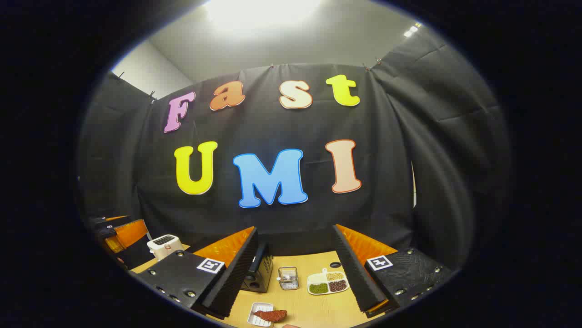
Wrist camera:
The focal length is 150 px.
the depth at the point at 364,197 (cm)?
68.0
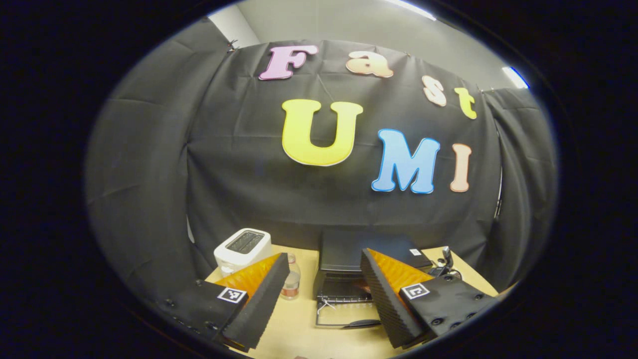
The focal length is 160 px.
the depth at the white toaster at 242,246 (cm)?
42.4
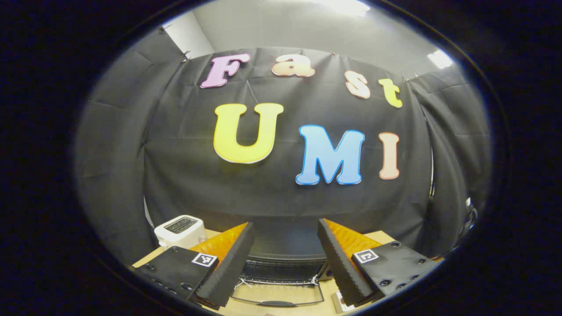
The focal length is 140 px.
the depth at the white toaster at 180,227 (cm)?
37.6
